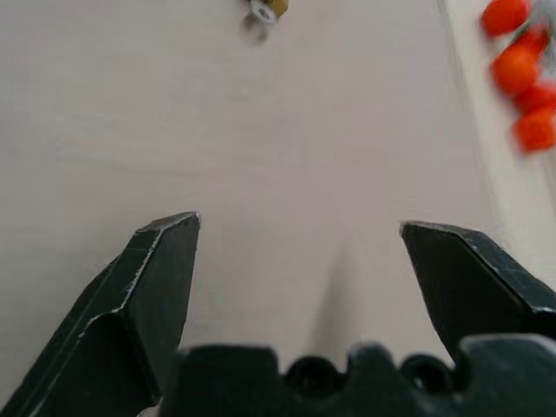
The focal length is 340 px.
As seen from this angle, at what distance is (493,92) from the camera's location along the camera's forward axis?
31.0 centimetres

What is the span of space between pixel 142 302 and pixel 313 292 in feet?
0.242

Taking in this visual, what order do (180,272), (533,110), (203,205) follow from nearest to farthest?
(180,272) → (203,205) → (533,110)

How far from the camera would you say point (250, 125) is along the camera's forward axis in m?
0.130

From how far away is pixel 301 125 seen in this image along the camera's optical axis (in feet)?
0.481

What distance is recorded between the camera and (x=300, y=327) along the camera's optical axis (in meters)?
0.117

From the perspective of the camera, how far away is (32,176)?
8.4 centimetres

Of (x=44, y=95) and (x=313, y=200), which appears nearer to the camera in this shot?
(x=44, y=95)

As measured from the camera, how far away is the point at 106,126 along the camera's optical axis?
98 mm

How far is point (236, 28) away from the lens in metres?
0.137

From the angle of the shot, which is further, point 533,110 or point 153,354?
point 533,110

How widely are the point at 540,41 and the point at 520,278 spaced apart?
362mm

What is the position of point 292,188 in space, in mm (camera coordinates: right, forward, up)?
(7, 133, 7)

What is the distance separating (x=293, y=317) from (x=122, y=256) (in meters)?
0.066

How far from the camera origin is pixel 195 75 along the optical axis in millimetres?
120

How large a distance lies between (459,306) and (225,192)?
7.4cm

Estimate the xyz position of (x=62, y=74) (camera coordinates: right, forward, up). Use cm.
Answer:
(-5.9, 9.5, 3.7)
